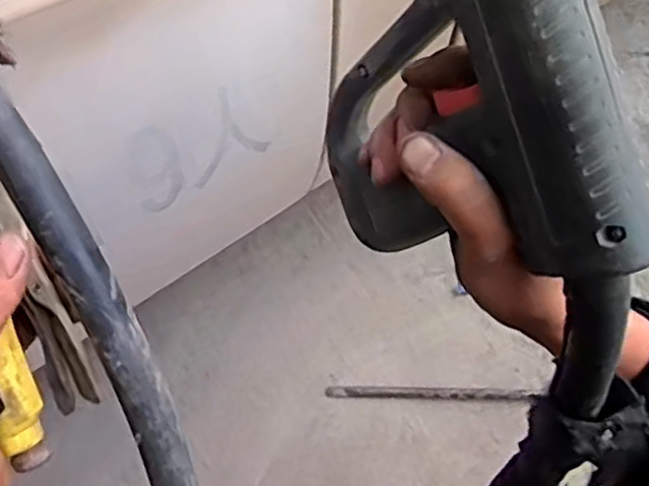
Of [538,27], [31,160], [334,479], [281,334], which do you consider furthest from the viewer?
[281,334]

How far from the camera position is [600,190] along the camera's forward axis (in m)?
0.23

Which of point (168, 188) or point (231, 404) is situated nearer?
point (168, 188)

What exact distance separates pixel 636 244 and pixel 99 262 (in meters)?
0.22

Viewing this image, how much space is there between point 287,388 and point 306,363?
0.05m

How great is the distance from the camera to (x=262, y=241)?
3.698ft

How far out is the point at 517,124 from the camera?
0.25 metres

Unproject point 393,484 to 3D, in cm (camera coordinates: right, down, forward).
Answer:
(9.2, 31.3, 92.1)

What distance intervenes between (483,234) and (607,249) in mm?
50

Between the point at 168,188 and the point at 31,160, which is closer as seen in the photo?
the point at 31,160

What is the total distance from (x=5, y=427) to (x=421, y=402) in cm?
72.4

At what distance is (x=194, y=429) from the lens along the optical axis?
0.97 m

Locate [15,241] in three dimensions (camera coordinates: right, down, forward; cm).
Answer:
(-12.5, -0.1, 29.1)

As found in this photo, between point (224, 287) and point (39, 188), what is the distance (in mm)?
796

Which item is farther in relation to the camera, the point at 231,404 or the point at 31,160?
the point at 231,404

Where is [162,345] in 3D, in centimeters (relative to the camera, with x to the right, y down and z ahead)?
(-23.1, 14.7, 103.0)

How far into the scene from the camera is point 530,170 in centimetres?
25.2

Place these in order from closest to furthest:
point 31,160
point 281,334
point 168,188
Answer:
1. point 31,160
2. point 168,188
3. point 281,334

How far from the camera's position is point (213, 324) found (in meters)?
1.04

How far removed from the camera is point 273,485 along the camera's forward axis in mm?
923

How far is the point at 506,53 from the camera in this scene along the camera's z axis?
23.9cm

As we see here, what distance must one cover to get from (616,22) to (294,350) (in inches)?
39.30

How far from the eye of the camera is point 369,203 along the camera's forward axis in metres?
0.35
